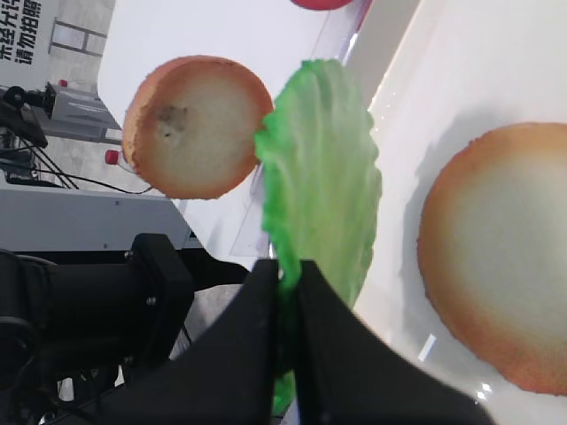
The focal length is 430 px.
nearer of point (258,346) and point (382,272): point (258,346)
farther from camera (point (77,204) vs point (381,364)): point (77,204)
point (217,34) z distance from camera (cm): 37
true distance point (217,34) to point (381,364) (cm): 35
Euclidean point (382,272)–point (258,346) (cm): 16
